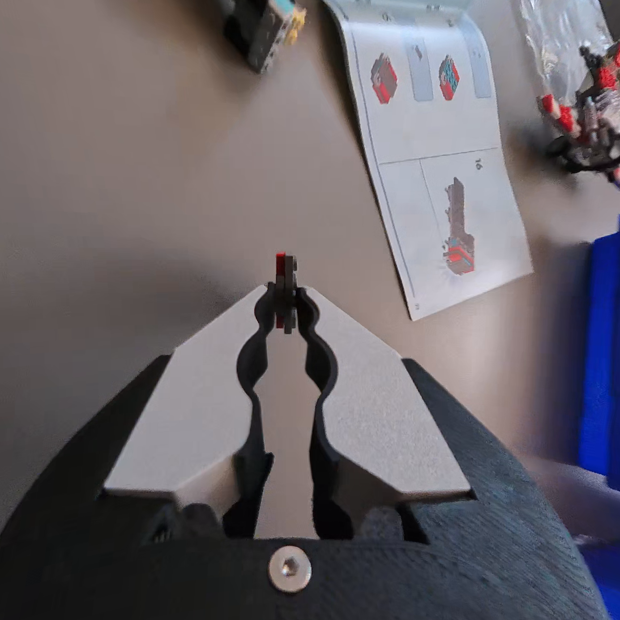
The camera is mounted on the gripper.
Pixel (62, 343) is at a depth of 14 centimetres.
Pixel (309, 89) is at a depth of 20 centimetres.
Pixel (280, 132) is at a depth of 19 centimetres.
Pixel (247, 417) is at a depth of 8 centimetres.
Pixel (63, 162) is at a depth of 14 centimetres.
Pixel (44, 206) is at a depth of 14 centimetres.
